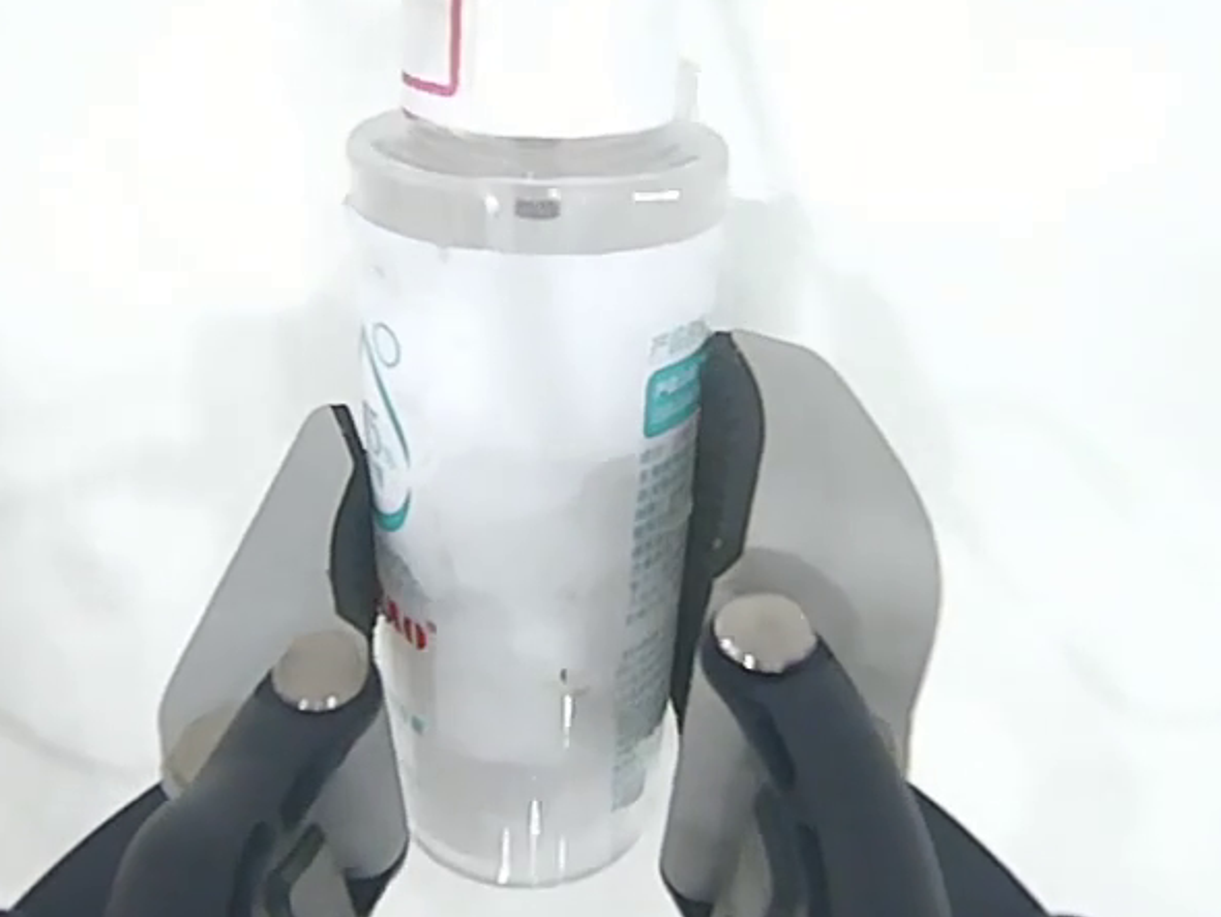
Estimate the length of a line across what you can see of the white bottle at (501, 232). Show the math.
Actual size ~ 3.4 cm
Edges: (356, 238), (720, 225)
Size in pixels = sqrt((720 - 356)**2 + (238 - 225)**2) = 364 px
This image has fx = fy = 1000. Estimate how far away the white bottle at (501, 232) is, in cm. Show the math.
Distance from the camera = focal length * actual size / size in pixels = 1000 * 3.4 / 364 = 9.3 cm
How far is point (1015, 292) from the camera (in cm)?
12.9
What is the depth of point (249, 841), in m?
0.071
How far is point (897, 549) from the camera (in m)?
0.095
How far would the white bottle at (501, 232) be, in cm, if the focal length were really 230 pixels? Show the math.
Distance from the camera = focal length * actual size / size in pixels = 230 * 3.4 / 364 = 2.1 cm
